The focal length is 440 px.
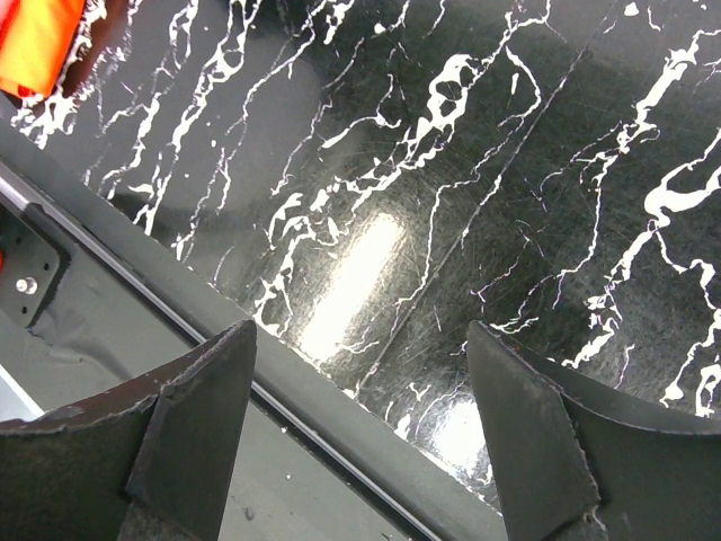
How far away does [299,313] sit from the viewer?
0.28 meters

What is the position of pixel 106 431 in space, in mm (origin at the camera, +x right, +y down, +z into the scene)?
(-38, 23, 65)

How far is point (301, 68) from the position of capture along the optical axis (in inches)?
11.22

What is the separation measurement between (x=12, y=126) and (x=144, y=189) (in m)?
0.16

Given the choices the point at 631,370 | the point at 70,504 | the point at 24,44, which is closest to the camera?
the point at 70,504

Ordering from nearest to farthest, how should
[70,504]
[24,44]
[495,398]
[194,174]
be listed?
[70,504] → [495,398] → [194,174] → [24,44]

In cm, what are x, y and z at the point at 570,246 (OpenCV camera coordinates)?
(10.6, -1.5, 22.7)

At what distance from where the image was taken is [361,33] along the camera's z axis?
27.3 cm

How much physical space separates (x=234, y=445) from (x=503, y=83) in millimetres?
225

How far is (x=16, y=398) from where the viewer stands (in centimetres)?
34.6

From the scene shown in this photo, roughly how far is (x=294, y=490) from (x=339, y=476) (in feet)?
0.10

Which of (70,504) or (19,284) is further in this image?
(19,284)

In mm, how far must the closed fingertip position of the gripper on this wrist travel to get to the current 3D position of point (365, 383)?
118

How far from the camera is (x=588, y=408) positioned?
7.8 centimetres

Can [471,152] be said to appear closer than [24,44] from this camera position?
Yes

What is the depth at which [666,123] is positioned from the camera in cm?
21.6

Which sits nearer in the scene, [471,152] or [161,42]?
[471,152]

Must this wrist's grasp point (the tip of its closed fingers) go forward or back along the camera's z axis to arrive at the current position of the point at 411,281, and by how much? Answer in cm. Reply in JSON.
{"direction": "forward", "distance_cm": 10.4}

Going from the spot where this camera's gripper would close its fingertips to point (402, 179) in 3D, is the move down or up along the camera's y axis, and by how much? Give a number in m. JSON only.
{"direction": "up", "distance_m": 0.075}

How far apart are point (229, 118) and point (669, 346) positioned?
293 millimetres

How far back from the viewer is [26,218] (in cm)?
35.4

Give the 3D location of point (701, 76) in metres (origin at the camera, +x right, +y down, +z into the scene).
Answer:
(0.164, -0.097, 0.212)

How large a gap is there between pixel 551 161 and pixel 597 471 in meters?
0.20

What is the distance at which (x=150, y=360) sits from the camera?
30.7 cm

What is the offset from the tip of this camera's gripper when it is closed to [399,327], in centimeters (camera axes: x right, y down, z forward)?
(2.1, 1.0, 10.5)

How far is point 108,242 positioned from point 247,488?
207 millimetres

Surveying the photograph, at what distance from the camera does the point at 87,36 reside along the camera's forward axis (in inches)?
13.80
